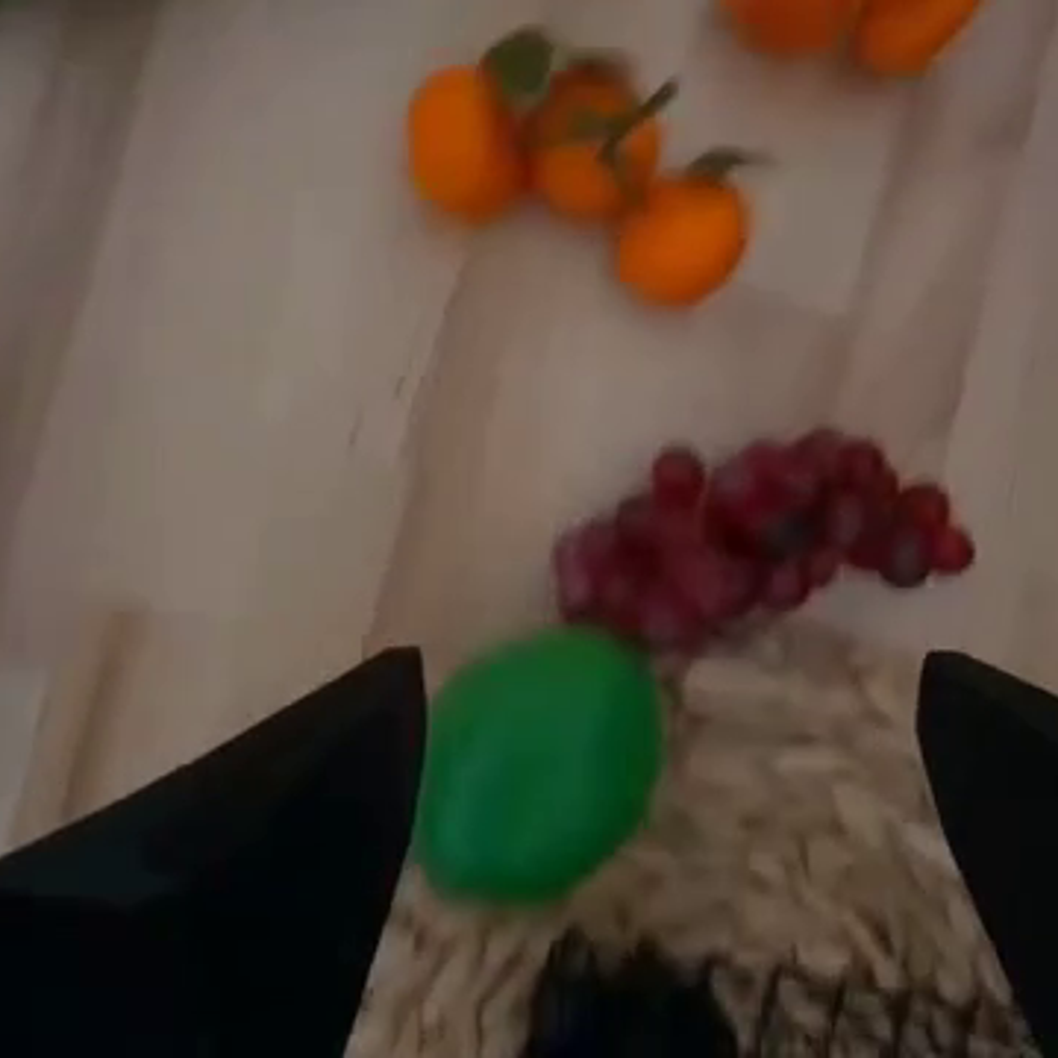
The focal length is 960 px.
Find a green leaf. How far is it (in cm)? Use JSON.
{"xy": [521, 57], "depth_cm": 28.4}
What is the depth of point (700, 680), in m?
0.323
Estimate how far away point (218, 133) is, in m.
0.302
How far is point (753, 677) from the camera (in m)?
0.326
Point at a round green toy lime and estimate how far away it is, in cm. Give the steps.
Location: (548, 709)
Endpoints: (524, 899), (560, 631)
Apparent size = √((560 - 524)² + (899 - 631)²) = 270 px
True size ≈ 7.4 cm
Depth = focal length × true size / apparent size = 960 × 7.4 / 270 = 26.3 cm
